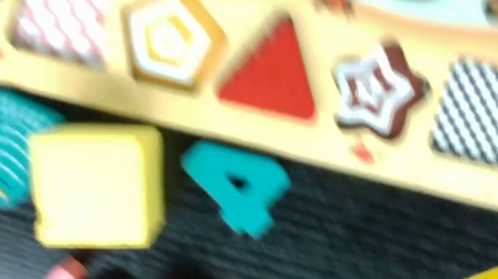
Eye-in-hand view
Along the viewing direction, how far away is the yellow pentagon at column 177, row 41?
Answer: 20.4 centimetres.
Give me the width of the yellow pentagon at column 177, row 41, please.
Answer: 3.3 centimetres.
